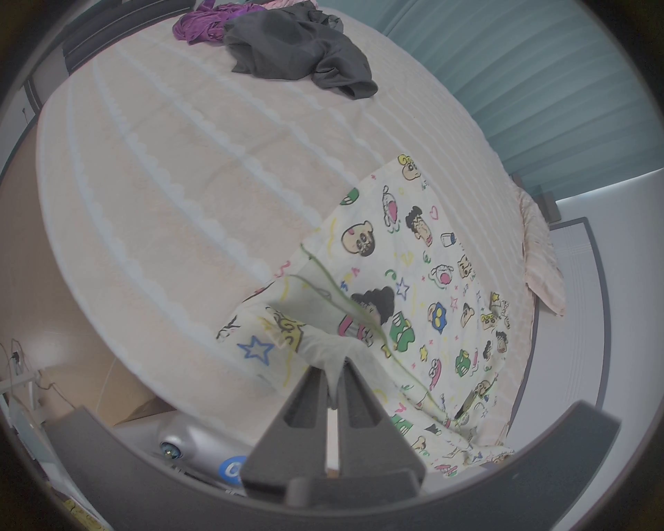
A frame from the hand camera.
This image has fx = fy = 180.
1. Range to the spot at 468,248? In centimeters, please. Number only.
30.9
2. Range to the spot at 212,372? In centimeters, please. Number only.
12.4
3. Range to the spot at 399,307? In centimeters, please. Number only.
21.1
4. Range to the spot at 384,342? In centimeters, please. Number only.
18.2
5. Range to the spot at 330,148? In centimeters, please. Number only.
20.8
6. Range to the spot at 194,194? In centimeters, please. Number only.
13.9
